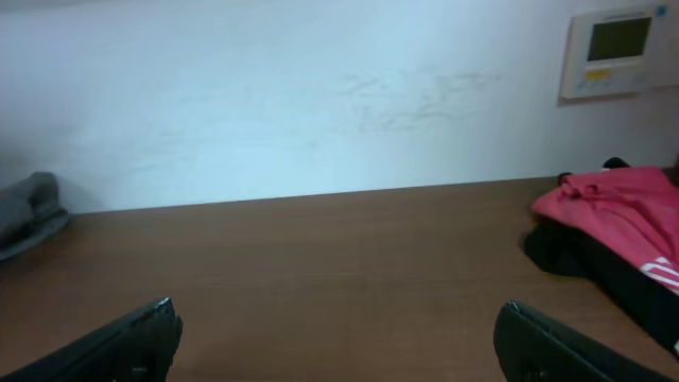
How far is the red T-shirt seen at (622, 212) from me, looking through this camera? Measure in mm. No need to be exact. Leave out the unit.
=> 408
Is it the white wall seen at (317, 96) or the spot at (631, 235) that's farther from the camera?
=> white wall seen at (317, 96)
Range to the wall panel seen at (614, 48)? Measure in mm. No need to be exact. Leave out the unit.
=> 512
